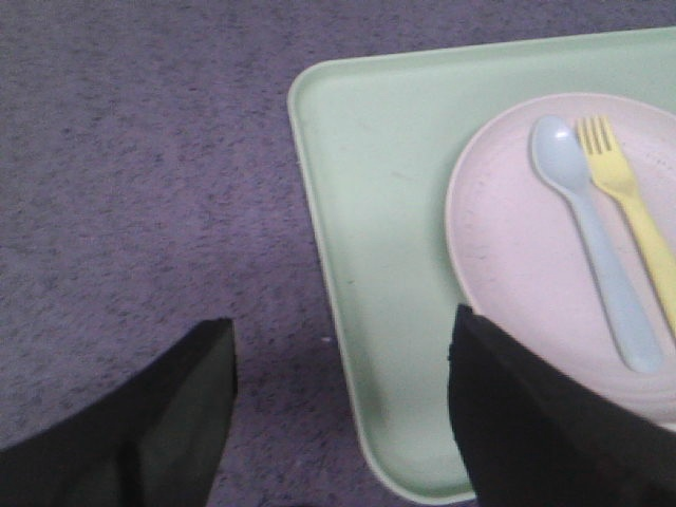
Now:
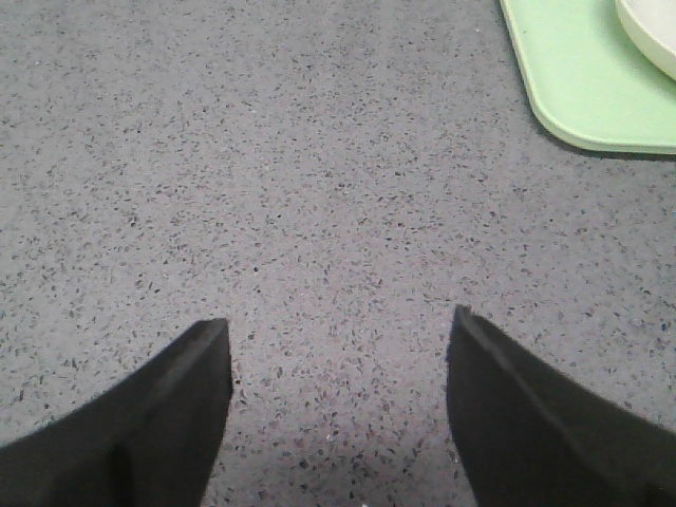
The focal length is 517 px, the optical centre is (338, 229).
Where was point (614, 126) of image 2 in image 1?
hidden
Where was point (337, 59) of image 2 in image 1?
hidden
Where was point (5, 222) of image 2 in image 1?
out of view
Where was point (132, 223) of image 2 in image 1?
out of view
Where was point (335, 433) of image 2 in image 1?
out of view
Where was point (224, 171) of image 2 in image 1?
out of view
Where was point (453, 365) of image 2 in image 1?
on the gripper
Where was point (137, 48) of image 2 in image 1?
out of view
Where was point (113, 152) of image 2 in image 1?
out of view
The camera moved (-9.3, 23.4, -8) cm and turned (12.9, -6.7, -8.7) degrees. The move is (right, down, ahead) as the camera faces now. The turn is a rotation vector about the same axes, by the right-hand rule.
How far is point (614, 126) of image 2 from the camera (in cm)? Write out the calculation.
Same point in image 1: hidden, so can't triangulate
Estimated depth ≈ 30.8 cm
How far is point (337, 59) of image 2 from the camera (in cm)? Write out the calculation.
Same point in image 1: hidden, so can't triangulate
Estimated depth ≈ 33.4 cm
